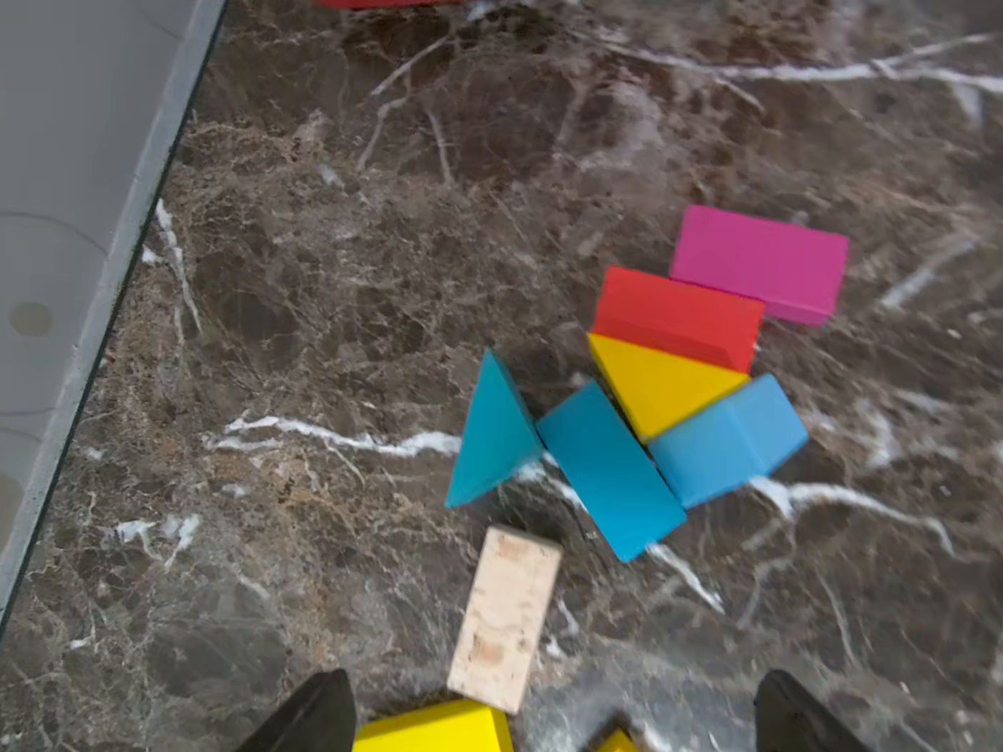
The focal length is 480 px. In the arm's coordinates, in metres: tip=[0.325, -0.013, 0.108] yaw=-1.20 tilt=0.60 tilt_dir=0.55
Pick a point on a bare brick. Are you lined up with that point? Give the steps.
Bare brick: at (506, 618)
Spot straight below the gripper: (578, 592)
Offset right in the picture ≈ -0.026 m
Offset up in the picture ≈ -0.007 m
Picture right, in the arm's axes = (cos(yaw), sin(yaw)) = (cos(-1.20), sin(-1.20)) = (0.362, -0.932)
Picture up, in the arm's axes = (-sin(yaw), cos(yaw)) = (0.932, 0.362)
Move = offset right × picture right + offset up × picture up = -0.026 × (0.362, -0.932) + (-0.007) × (0.932, 0.362) = (-0.016, 0.022) m
Target = tip + move = (0.325, -0.013) + (-0.016, 0.022) = (0.309, 0.009) m
Distance to move = √((-0.016)² + 0.022²) = 0.027 m
Lined up (within 0.02 m)? 0.027 ≥ 0.02, so no
